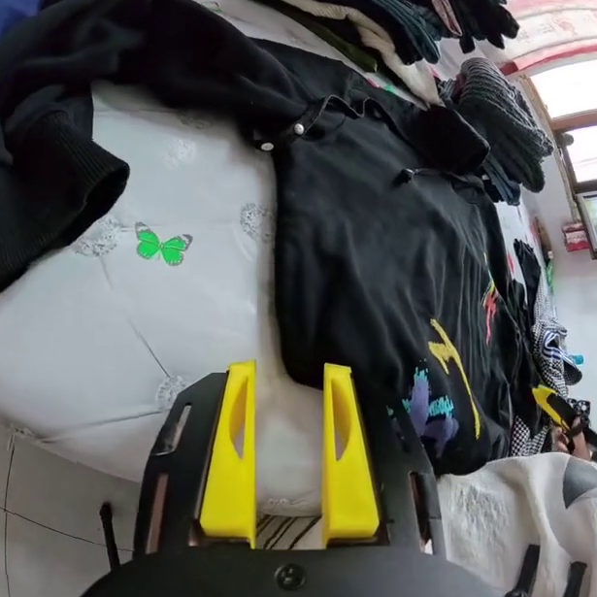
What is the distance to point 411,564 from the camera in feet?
0.117

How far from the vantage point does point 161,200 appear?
0.207 metres

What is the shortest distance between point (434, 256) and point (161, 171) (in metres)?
0.355

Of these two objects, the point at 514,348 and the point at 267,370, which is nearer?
the point at 267,370

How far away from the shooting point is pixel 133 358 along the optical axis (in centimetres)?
16.6

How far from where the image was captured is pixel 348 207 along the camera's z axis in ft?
0.955

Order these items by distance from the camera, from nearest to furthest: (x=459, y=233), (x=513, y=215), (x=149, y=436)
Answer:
(x=149, y=436)
(x=459, y=233)
(x=513, y=215)

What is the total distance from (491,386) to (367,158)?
0.506 meters

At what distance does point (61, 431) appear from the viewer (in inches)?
5.15

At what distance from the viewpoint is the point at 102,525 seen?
2.124 ft

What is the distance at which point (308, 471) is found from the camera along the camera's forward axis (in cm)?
21.2

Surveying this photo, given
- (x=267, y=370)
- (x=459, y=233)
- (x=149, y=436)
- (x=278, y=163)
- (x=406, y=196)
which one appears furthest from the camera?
(x=459, y=233)

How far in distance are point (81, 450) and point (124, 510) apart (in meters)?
1.045

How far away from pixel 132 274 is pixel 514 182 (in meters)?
1.073

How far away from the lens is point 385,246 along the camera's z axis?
12.32 inches

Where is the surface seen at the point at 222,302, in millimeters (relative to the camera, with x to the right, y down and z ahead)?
(-60, 2, 215)

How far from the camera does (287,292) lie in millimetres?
233

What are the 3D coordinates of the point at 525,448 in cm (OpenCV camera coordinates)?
(80.4, 46.5, 64.8)

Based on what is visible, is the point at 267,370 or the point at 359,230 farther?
the point at 359,230

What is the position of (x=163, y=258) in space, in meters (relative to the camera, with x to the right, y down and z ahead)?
(-0.102, -0.034, 0.196)

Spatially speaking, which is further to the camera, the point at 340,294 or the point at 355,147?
the point at 355,147

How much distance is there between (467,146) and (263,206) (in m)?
0.508

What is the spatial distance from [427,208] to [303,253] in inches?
10.81
